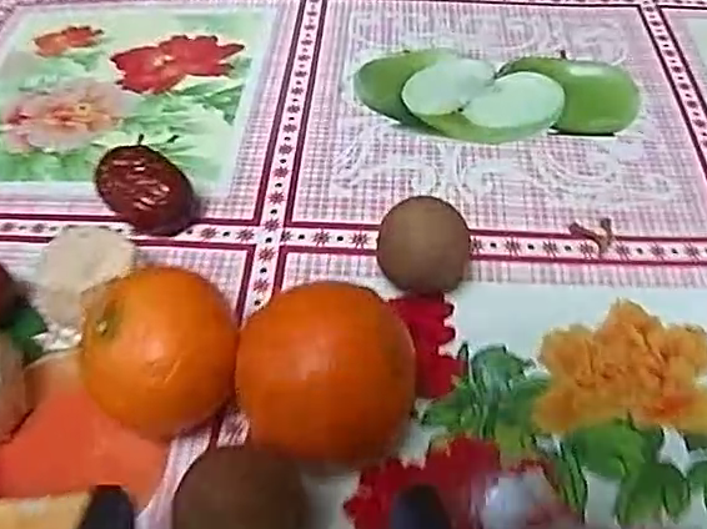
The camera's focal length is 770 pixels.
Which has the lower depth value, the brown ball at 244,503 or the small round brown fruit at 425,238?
The brown ball
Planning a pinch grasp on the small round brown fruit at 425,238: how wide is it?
1.7 centimeters
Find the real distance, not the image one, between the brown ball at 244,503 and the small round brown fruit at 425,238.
6.0 centimeters
